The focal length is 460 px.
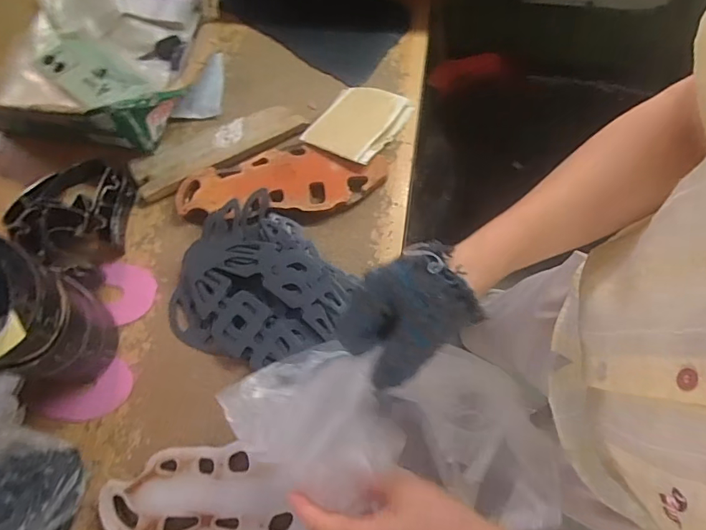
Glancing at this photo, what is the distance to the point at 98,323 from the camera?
1.750ft

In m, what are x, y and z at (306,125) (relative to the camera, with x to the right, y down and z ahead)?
(-0.062, -0.189, 0.630)

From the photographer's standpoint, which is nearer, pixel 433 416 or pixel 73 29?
pixel 433 416

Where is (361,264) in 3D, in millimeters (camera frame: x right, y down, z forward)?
(12, -1, 590)

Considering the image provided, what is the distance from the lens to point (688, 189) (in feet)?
0.743

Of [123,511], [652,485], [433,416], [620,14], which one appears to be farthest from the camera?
[620,14]

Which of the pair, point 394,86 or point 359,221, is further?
point 394,86

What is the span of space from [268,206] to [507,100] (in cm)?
107.8

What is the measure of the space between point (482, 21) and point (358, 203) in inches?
37.94

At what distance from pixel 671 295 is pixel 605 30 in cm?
133.2

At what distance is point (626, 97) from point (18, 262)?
1588 mm

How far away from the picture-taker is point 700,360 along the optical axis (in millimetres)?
217

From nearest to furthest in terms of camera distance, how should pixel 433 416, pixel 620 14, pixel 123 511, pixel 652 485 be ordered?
pixel 652 485 → pixel 433 416 → pixel 123 511 → pixel 620 14

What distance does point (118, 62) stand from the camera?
2.080 feet

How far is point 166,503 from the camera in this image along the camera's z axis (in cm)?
47.9

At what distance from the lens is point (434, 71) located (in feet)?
4.397

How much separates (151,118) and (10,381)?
1.094 ft

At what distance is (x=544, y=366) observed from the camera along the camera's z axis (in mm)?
540

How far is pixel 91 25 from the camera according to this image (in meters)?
0.660

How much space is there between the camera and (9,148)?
0.632m

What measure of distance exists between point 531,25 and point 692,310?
4.293 ft

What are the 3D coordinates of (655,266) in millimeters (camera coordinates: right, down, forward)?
(164, 1, 245)

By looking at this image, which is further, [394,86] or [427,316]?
[394,86]
